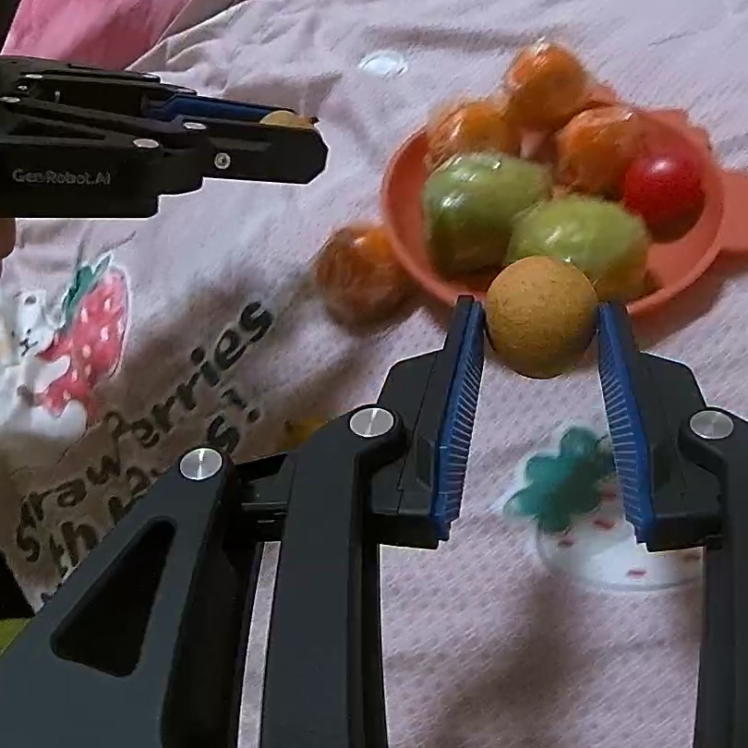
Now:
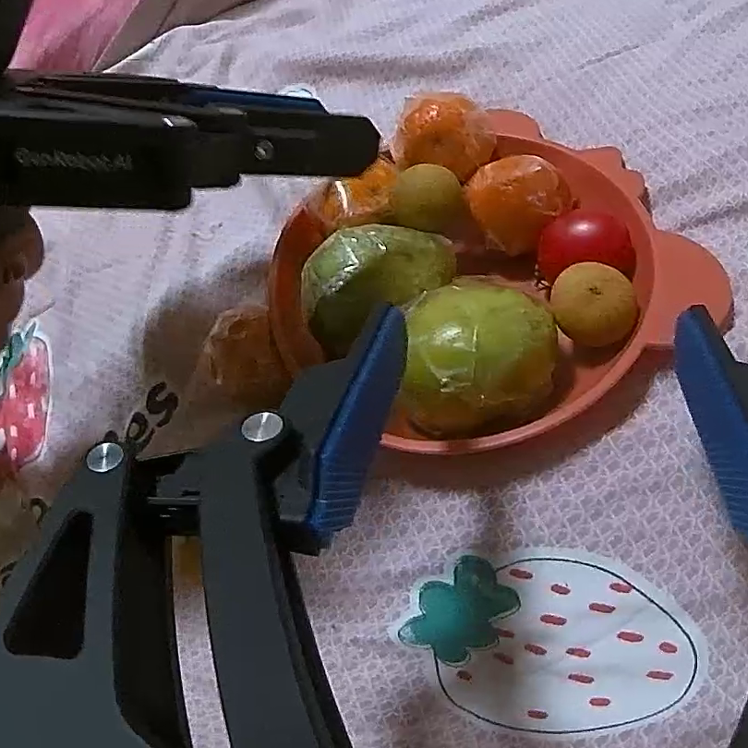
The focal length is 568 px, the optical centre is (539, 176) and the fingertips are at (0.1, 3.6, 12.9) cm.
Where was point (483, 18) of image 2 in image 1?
[557, 2]
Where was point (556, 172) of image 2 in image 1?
[639, 121]
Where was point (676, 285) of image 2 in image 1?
[741, 209]
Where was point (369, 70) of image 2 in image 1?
[455, 40]
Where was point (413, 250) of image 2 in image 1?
[522, 173]
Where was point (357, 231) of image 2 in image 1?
[472, 156]
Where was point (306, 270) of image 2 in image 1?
[425, 187]
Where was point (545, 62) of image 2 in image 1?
[617, 40]
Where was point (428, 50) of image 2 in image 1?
[510, 26]
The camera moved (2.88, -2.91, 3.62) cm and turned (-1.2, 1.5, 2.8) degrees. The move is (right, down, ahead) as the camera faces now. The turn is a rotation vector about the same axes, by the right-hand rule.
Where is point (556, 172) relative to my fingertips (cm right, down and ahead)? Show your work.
Same point in image 1: (639, 121)
Lens distortion: small
Corrected for the turn = (639, 121) rotated by (1.2, -1.5, -2.8) degrees = (621, 105)
Parallax in y = 105 - 172 = -67 px
Pixels from centre = 105 - 176 = -71 px
Depth = (focal length * move down - pixels from centre * move ahead) / parallax = (568 * (-2.91) - (-71) * 3.62) / (-67) = (-1652.88 - (-257.02)) / (-67) = -1395.86 / (-67) = 20.8 cm
Right of the camera = (x - centre x) * depth / focal length = (556 - 539) * 20.8 / 568 = 0.6 cm
Down from the camera = (y - centre y) * depth / focal length = (172 - 176) * 20.8 / 568 = -0.1 cm
Offset = (right, down, depth) - fingertips = (0.6, -0.1, 20.8) - (0.1, 3.6, 12.9) = (0.5, -3.7, 7.9) cm
Would closing now pinch that exact spot? no
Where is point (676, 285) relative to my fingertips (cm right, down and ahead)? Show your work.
Same point in image 1: (741, 209)
Lens distortion: small
Corrected for the turn = (741, 209) rotated by (1.2, -1.5, -2.8) degrees = (725, 187)
Parallax in y = 187 - 285 = -98 px
Pixels from centre = 187 - 176 = 11 px
Depth = (focal length * move down - pixels from centre * move ahead) / parallax = (568 * (-2.91) - 11 * 3.62) / (-98) = (-1652.88 - 39.82) / (-98) = -1692.7 / (-98) = 17.3 cm
Right of the camera: about 4.3 cm
Down from the camera: about 3.4 cm
Offset = (right, down, depth) - fingertips = (4.3, 3.4, 17.3) - (0.1, 3.6, 12.9) = (4.2, -0.2, 4.4) cm
Would closing now pinch that exact spot? no
